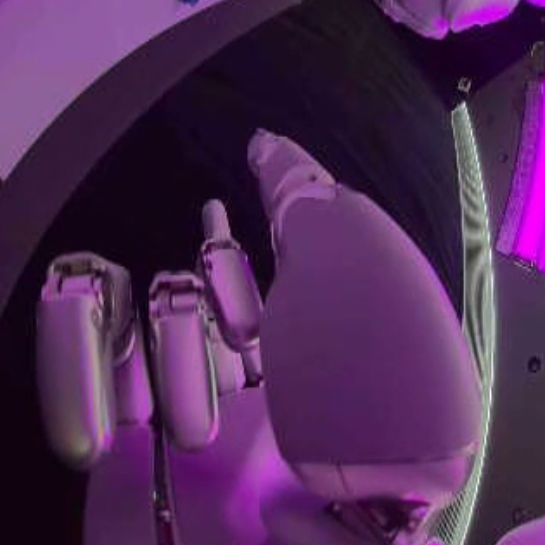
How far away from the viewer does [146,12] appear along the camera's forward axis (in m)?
0.16

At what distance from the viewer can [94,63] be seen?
143mm

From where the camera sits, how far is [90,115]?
7.45 inches

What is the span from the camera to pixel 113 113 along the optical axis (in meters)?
0.23

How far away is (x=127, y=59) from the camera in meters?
0.19

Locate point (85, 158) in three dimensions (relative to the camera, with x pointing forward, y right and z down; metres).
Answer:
(0.220, -0.232, -0.107)

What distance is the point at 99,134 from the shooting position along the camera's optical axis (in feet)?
0.73

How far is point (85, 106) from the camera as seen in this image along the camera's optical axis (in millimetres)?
174

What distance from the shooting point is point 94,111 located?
0.628ft

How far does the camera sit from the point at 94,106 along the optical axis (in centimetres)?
18.6
